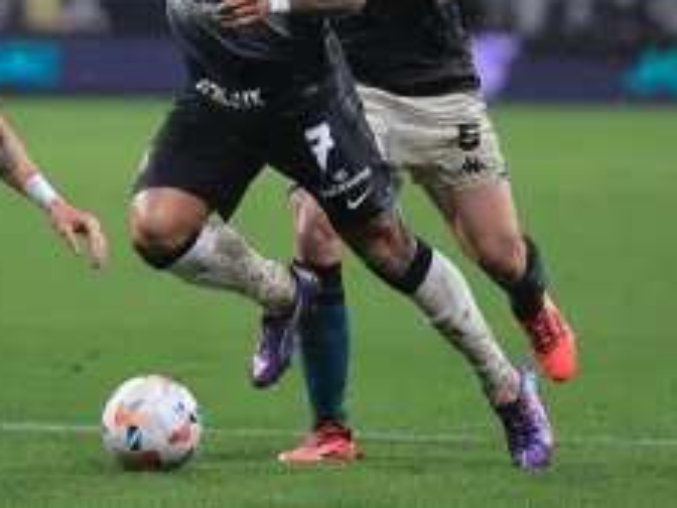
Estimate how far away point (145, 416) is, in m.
16.266
